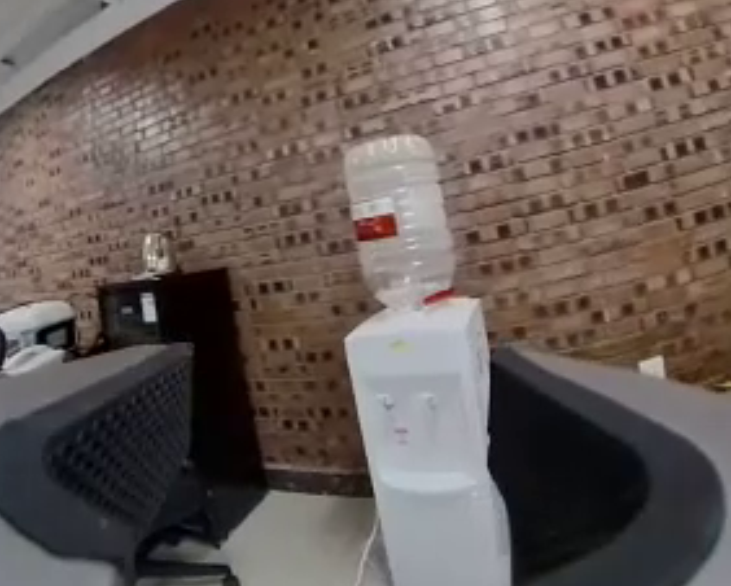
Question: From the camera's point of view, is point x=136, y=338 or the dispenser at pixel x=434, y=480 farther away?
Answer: point x=136, y=338

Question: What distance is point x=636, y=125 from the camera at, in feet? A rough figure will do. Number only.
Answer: 4

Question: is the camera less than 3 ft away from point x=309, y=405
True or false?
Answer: False.

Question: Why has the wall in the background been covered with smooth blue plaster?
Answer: It has not; it is brownish brick.

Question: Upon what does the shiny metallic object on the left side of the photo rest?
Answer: A dark cabinet

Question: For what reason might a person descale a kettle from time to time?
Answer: To remove mineral deposits left by hard water

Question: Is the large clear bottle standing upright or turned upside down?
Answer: Upside down, with its neck pointing downward

